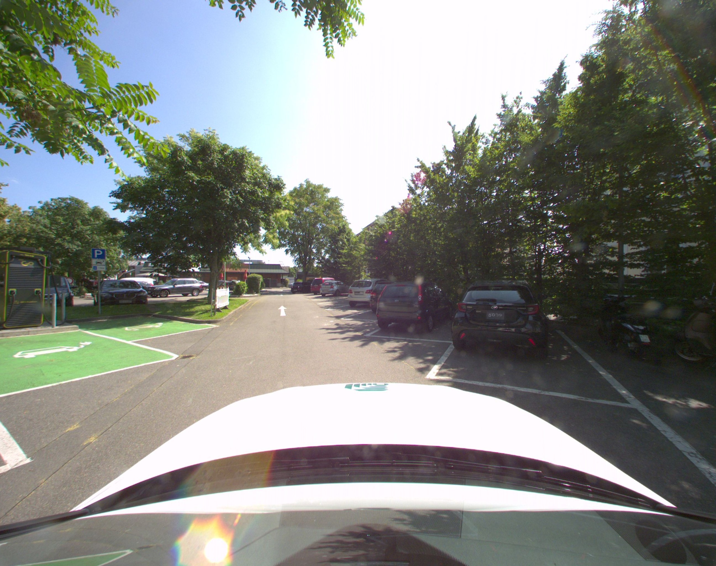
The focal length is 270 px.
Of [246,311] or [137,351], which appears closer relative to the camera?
[137,351]

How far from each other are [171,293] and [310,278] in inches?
942

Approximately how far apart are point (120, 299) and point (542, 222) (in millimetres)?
17630

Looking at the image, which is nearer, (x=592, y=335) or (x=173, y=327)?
(x=592, y=335)

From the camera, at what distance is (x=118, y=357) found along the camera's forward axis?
5.75m

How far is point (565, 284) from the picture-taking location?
24.6 ft

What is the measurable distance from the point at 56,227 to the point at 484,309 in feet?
99.7

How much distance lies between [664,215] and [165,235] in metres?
17.6

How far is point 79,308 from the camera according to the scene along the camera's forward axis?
11.5 meters

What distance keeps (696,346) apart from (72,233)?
3505 centimetres

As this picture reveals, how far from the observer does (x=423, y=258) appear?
14.7 metres

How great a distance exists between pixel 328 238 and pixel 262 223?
28.0 meters

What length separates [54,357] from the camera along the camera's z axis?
5759 millimetres

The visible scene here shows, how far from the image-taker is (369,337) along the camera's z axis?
7.42 meters

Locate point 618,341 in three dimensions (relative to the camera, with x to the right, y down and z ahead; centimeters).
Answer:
(490, 113, 513)

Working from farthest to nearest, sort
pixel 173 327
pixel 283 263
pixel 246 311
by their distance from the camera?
pixel 283 263 → pixel 246 311 → pixel 173 327

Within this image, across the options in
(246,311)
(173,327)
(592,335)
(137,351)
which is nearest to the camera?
(137,351)

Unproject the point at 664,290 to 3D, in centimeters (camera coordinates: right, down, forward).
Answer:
(615, 19, 547)

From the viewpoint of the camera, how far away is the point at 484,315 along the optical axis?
17.5 ft

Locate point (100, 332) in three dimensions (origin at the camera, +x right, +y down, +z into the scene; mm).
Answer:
(-8334, 1588, 8513)

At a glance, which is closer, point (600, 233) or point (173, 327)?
point (600, 233)

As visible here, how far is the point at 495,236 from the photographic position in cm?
936

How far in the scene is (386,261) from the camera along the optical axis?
1794 cm
